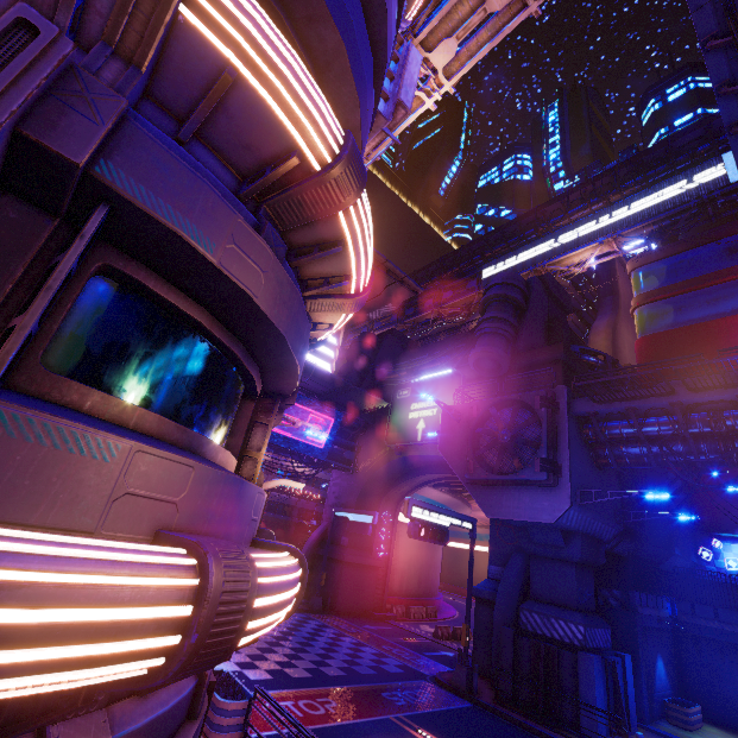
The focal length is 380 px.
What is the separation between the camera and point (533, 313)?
27.9m

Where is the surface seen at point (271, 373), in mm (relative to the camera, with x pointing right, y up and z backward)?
(-1413, -69, -5527)

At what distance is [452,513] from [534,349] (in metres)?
12.7

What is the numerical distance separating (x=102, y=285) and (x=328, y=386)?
27173 mm

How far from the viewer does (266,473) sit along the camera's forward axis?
5294 centimetres

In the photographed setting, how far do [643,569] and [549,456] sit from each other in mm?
11417

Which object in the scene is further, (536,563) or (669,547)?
(669,547)

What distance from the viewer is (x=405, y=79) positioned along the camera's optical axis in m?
12.8

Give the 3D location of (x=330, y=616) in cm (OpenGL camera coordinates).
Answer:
(-280, -1823, -2820)

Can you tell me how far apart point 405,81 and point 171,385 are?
13.7 m

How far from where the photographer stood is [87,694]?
2.21 m

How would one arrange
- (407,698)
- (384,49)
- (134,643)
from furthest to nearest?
(407,698)
(384,49)
(134,643)

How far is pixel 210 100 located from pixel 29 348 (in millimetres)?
2695

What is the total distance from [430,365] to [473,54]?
22.0 m

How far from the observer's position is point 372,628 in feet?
88.5

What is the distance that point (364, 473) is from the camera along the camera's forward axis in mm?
33888

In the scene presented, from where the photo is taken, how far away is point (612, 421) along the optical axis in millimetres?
17293

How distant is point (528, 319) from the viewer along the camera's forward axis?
89.1 feet

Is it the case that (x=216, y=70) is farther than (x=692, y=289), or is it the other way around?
(x=692, y=289)

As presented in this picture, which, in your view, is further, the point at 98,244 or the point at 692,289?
the point at 692,289

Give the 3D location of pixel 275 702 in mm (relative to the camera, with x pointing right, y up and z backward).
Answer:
(-2219, -7903, -9073)

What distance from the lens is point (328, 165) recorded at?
14.3 ft

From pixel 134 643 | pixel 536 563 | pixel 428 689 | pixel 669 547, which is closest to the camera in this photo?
pixel 134 643
